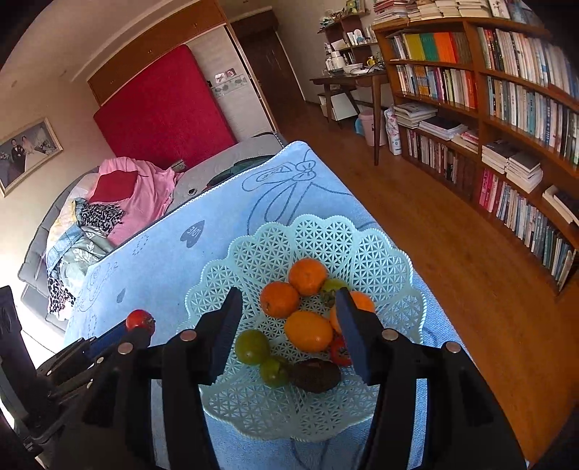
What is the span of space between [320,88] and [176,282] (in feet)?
13.40

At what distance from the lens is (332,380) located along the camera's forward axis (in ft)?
0.47

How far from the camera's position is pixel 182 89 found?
2.24m

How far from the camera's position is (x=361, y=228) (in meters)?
0.28

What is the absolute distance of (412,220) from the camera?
3.763 ft

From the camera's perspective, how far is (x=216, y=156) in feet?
6.96

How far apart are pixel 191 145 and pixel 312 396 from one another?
3220 mm

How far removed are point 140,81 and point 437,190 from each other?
11.933ft

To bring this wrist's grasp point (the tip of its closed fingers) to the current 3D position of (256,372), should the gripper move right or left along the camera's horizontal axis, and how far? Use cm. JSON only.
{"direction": "left", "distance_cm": 3.0}

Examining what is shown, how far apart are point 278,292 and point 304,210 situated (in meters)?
0.16

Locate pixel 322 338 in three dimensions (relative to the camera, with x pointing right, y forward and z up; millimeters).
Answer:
(30, 171, -84)

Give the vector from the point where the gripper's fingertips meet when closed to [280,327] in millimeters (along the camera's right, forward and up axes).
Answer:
(-7, 86, -56)

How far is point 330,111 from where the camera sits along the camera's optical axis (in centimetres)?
245.3

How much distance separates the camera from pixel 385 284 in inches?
7.39

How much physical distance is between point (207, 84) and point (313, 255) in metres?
3.12

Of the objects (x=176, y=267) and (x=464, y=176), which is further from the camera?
(x=464, y=176)

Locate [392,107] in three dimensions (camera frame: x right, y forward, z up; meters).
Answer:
(0.826, 1.384, 1.015)

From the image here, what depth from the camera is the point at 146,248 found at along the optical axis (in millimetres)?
468

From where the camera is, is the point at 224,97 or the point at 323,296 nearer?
the point at 323,296

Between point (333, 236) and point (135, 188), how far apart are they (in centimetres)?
190.6

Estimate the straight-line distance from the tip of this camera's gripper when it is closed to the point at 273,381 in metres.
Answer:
0.09

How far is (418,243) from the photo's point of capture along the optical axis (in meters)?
1.03

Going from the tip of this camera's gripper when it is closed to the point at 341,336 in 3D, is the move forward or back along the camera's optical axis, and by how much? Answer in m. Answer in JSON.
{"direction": "forward", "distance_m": 0.041}

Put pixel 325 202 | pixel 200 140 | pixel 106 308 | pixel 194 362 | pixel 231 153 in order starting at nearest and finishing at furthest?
pixel 194 362 → pixel 325 202 → pixel 106 308 → pixel 231 153 → pixel 200 140

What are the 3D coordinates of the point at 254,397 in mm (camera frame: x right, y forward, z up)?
(-27, 152, -136)

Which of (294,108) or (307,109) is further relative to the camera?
(294,108)

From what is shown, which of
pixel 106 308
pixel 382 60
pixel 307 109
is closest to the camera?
pixel 106 308
